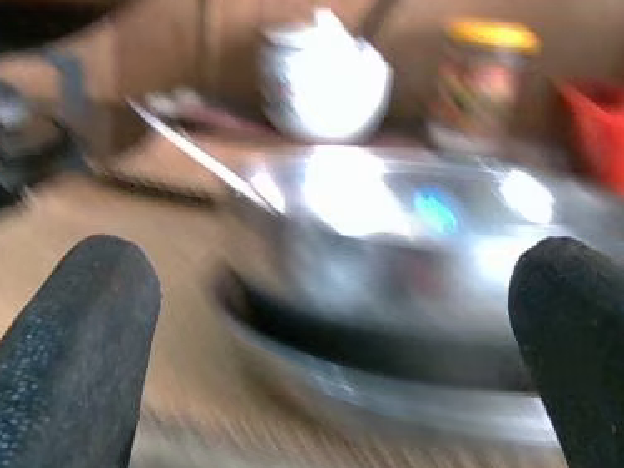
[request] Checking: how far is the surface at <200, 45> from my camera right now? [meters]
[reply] From the viewpoint of this photo, the surface at <200, 45> is 0.704 m away.
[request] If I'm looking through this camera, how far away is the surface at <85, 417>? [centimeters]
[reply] The surface at <85, 417> appears at a camera distance of 6.9 cm.
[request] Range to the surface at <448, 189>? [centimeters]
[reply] Looking through the camera, the surface at <448, 189> is about 27.3 cm away.
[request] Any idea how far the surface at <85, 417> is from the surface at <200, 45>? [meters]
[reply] The real-world distance between the surface at <85, 417> and the surface at <200, 45> is approximately 0.679 m.
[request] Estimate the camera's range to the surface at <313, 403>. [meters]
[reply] Measured from the camera, the surface at <313, 403> is 0.191 m away.
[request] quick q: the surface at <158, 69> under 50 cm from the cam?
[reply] No.
